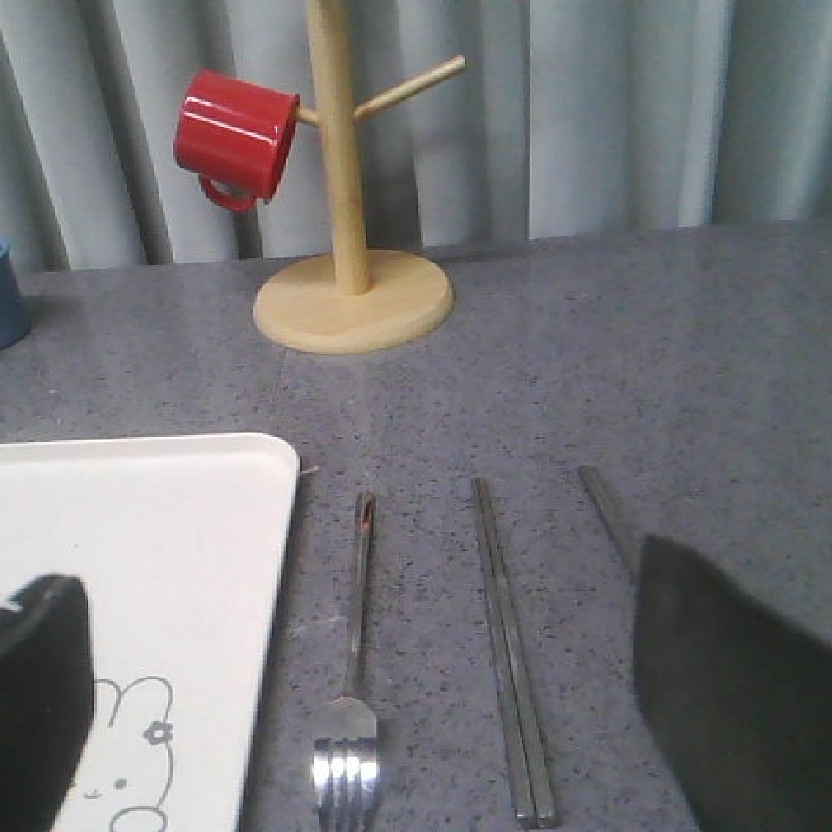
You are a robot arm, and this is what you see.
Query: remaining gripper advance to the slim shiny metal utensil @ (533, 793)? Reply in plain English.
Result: The along-axis distance from the fingertips to the slim shiny metal utensil @ (533, 793) works out to 14.0 cm.
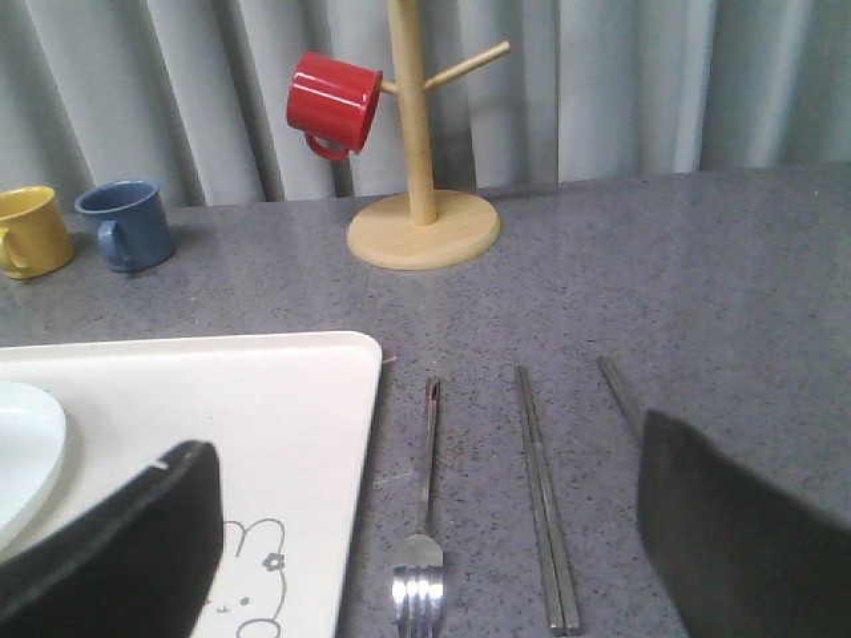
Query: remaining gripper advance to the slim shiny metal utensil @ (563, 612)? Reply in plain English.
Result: The along-axis distance from the fingertips to the slim shiny metal utensil @ (563, 612) works out to 13.9 cm.
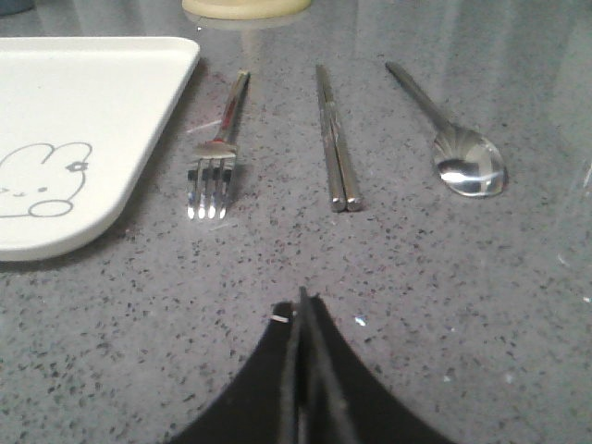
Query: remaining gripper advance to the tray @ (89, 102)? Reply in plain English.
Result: The along-axis distance from the fingertips to the tray @ (89, 102) works out to 22.6 cm.
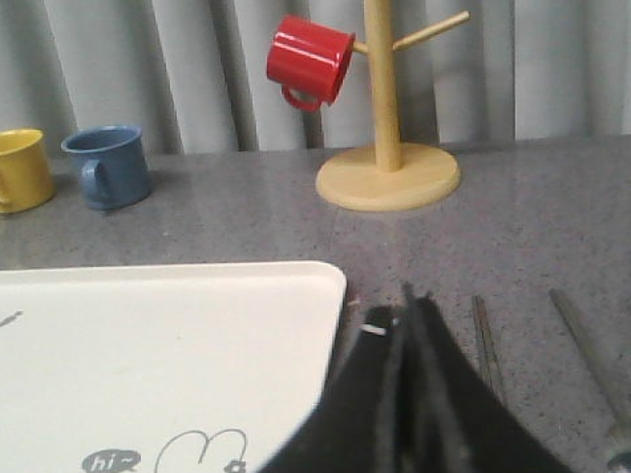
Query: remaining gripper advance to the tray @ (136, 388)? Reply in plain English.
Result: The along-axis distance from the fingertips to the tray @ (136, 388) works out to 24.1 cm.
